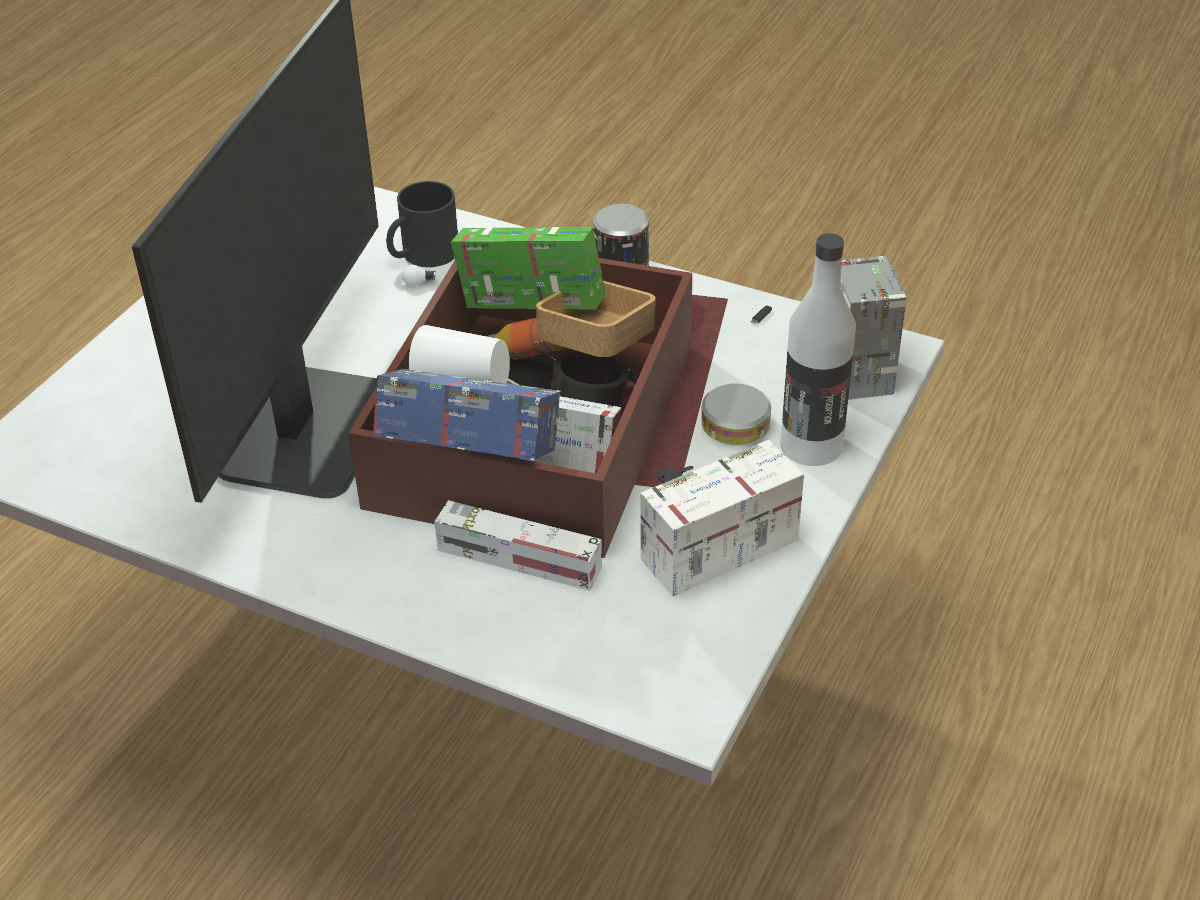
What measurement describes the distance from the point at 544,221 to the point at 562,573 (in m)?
1.779

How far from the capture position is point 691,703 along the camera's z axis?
5.688ft

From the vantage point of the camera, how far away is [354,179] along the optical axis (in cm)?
206.0

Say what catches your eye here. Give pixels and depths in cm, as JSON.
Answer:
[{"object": "box", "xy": [466, 413], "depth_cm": 183.8}, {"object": "can", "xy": [736, 414], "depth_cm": 202.2}]

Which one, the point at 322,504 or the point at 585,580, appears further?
the point at 322,504

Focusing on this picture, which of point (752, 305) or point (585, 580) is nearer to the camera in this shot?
point (585, 580)

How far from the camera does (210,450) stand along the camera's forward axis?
1.784 meters

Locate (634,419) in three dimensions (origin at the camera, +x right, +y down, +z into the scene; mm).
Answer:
(40, -35, 1916)

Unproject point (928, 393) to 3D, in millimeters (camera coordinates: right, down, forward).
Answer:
(608, -105, 3077)

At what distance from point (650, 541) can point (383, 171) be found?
2.036m

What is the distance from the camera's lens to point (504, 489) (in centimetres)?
186.6

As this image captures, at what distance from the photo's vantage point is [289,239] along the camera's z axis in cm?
189.7

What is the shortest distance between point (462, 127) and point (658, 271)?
182.5cm

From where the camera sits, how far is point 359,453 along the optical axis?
1.897 metres

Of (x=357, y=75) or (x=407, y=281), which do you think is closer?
(x=357, y=75)

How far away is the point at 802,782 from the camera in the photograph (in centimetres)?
242.7

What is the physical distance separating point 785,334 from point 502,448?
528 mm

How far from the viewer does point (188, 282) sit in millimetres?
1672
